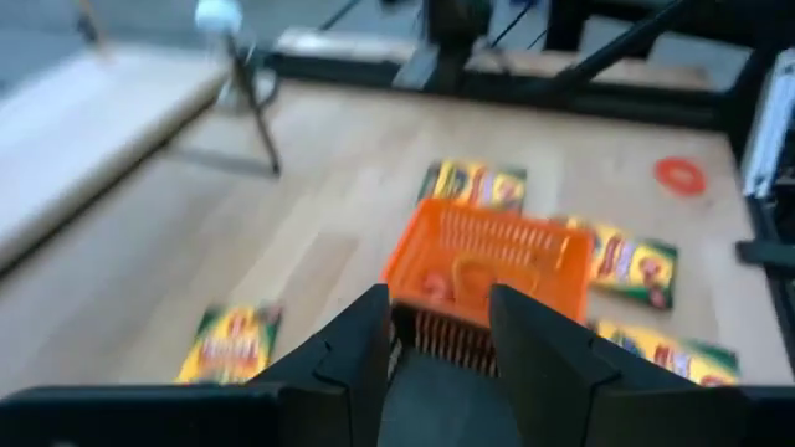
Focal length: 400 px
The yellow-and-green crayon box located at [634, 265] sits 322 millimetres from the gripper's fingertips.
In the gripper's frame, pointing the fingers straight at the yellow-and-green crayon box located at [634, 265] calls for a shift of 200 millimetres to the right and 100 millimetres down.
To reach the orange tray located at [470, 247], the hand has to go right.
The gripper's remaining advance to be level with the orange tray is 270 millimetres.
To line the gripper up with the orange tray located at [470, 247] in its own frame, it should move 57 millimetres to the right and 99 millimetres down.
